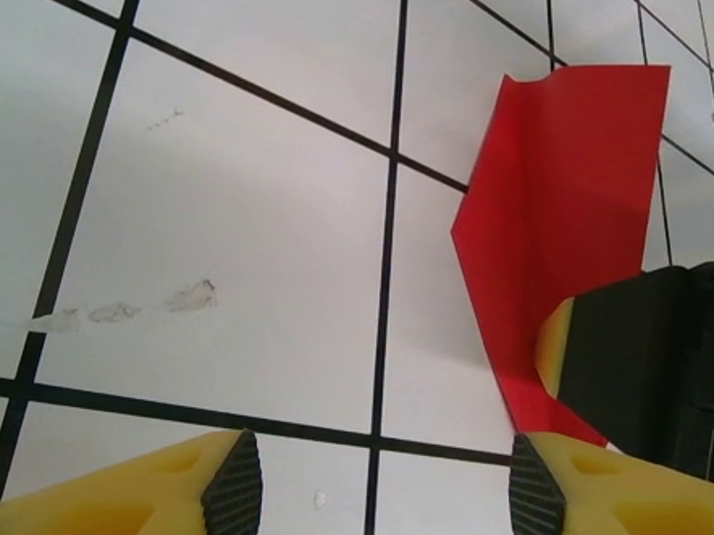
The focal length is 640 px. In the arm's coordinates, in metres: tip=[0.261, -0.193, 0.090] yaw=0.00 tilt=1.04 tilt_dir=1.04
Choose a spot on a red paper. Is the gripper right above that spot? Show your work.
Red paper: at (553, 212)
Spot straight below the gripper: (159, 468)
Gap right in the image ≈ 0.148 m
Gap up in the image ≈ 0.101 m
Image right, in the arm's axes = (cos(yaw), sin(yaw)) = (cos(0.00), sin(0.00)) = (1.000, 0.000)
Image up, in the arm's axes = (-sin(yaw), cos(yaw)) = (0.000, 1.000)
Move = gap right × image right + gap up × image up = 0.148 × (1.000, 0.000) + 0.101 × (0.000, 1.000) = (0.148, 0.101) m
Goal = tip + move = (0.261, -0.193) + (0.148, 0.101) = (0.409, -0.092) m
Distance to move = √(0.148² + 0.101²) = 0.179 m
Lined up (within 0.02 m)? 0.179 ≥ 0.02, so no
